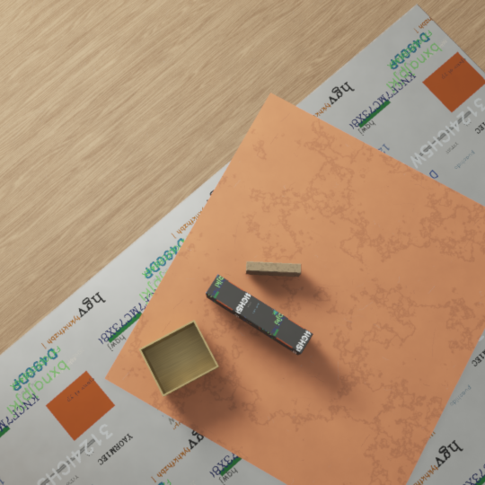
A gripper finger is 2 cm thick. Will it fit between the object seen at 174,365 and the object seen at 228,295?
yes

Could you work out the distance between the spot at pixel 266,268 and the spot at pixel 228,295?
around 6 cm

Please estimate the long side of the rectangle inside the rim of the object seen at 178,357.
around 7 cm

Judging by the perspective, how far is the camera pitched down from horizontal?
around 80 deg

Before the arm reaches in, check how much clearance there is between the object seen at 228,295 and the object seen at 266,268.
around 2 cm

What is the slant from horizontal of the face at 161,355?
around 0 deg

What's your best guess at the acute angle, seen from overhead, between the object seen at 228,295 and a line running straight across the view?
around 32 deg

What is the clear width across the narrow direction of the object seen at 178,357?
around 5 cm

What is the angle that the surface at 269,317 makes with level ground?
around 0 deg

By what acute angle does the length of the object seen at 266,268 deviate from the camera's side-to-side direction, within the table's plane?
around 2 deg

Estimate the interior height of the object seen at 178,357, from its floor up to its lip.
around 4 cm

